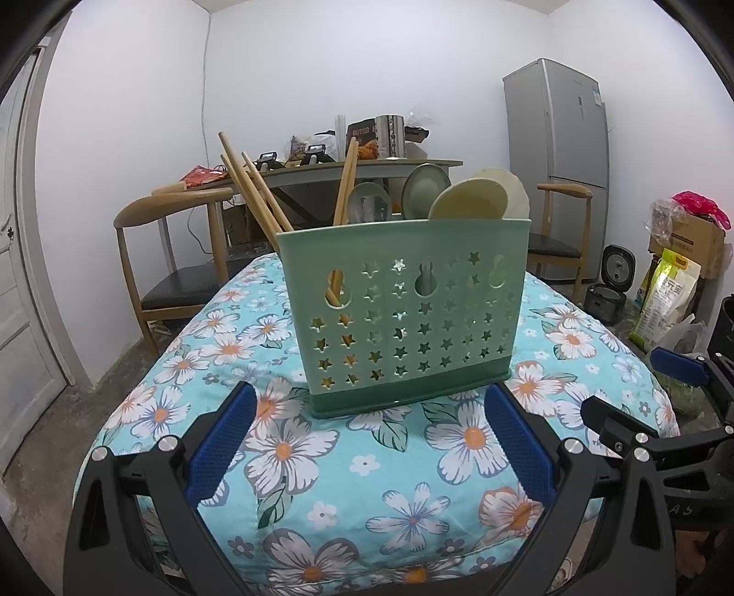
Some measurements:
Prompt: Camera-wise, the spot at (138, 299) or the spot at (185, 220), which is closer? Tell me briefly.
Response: The spot at (138, 299) is closest.

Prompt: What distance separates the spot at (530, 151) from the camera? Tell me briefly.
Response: Its depth is about 1.53 m.

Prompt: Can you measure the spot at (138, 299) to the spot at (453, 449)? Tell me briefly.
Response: Somewhere around 0.90 m.

